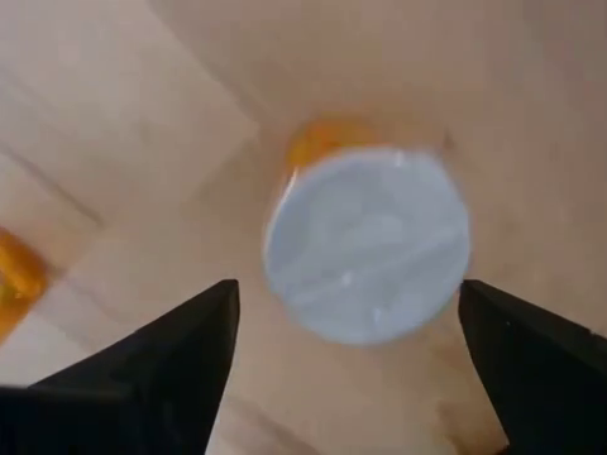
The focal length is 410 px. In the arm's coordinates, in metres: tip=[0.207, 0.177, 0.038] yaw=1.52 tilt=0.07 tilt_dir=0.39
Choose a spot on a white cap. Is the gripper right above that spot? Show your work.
White cap: pixel (367, 245)
Where the gripper would land: (360, 298)
Offset right in the picture ≈ -0.001 m
Offset up in the picture ≈ 0.022 m
Picture right, in the arm's axes = (cos(yaw), sin(yaw)) = (cos(1.52), sin(1.52)) = (0.051, 0.999)
Picture up, in the arm's axes = (-sin(yaw), cos(yaw)) = (-0.999, 0.051)
Move = offset right * picture right + offset up * picture up = -0.001 * (0.051, 0.999) + 0.022 * (-0.999, 0.051) = (-0.022, 0.000) m
Target = tip + move = (0.207, 0.177) + (-0.022, 0.000) = (0.185, 0.177) m
Length of the move = sqrt((-0.022)^2 + 0.000^2) = 0.022 m
Lined up (within 0.02 m)? 0.022 >= 0.02, so no
